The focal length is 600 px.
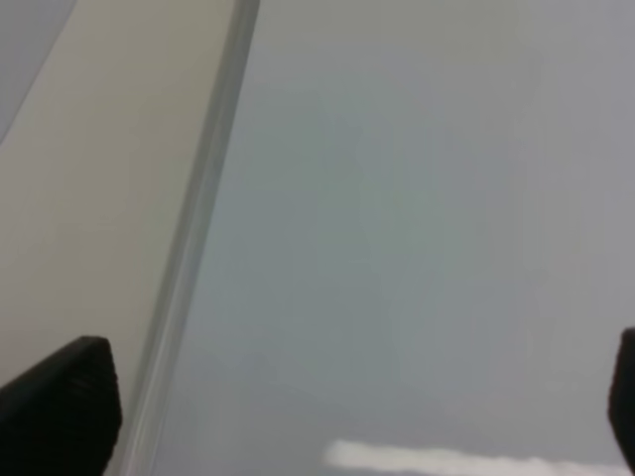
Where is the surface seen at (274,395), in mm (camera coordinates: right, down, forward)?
(-31, 97, 381)

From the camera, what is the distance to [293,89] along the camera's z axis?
19.57 inches

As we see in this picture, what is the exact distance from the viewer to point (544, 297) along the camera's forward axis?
0.399m

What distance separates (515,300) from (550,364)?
0.149 feet

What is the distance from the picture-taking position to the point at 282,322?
40.2 cm

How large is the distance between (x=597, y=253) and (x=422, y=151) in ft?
0.469

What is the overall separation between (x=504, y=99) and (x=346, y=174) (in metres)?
0.140

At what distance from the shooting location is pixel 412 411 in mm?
370

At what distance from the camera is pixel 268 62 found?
0.513m

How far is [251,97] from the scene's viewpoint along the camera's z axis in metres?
0.497

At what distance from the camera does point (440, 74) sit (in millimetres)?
492

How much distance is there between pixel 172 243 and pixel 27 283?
0.105 m

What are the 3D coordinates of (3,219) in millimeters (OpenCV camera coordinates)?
(-241, -17, 459)

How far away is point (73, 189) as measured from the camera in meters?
0.467

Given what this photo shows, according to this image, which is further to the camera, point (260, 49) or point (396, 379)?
point (260, 49)

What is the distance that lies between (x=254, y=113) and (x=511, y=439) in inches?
12.05

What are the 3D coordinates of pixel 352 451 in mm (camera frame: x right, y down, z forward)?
(18, 126, 362)

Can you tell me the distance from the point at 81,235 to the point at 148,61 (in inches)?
6.76

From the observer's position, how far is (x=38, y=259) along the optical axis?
440 millimetres
